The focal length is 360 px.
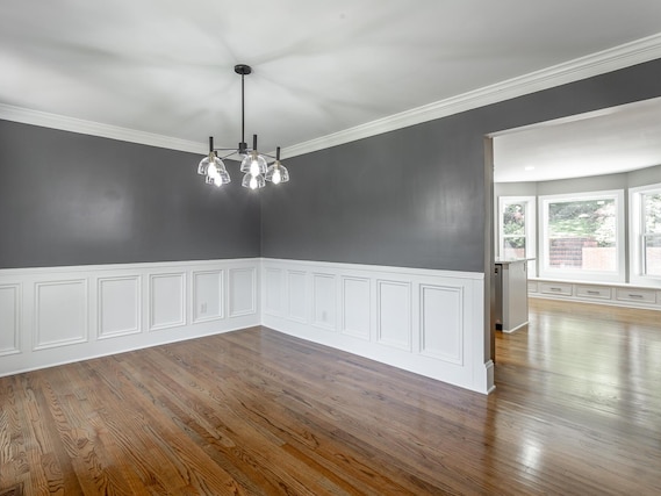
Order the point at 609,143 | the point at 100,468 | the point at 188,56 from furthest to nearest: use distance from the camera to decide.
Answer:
the point at 609,143 → the point at 188,56 → the point at 100,468

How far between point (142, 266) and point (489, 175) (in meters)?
3.91

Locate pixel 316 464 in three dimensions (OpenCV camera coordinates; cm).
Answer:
(-8, 127, 210)

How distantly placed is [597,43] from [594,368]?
117 inches

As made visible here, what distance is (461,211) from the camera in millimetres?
3242

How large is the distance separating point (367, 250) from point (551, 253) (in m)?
5.87

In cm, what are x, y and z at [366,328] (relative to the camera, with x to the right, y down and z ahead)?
(40, 90, 402)

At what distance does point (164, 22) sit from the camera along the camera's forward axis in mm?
2044

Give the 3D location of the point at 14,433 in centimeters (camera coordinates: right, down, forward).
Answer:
(-215, 127, 238)

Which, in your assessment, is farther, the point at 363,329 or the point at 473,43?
the point at 363,329

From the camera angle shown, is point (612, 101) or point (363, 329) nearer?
point (612, 101)

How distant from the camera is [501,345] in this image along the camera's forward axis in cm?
442

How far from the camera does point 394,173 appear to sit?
374 centimetres

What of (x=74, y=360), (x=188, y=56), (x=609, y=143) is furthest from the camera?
(x=609, y=143)

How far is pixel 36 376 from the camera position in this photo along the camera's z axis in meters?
3.36

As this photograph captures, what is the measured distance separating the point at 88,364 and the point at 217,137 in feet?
9.54

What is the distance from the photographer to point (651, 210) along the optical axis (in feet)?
21.7

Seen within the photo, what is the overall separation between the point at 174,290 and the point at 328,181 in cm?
240

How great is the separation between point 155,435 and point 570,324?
5.67m

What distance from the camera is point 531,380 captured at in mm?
3353

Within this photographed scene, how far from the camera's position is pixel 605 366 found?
3.71 meters

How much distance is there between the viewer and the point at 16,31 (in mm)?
2113

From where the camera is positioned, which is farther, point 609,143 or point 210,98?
point 609,143
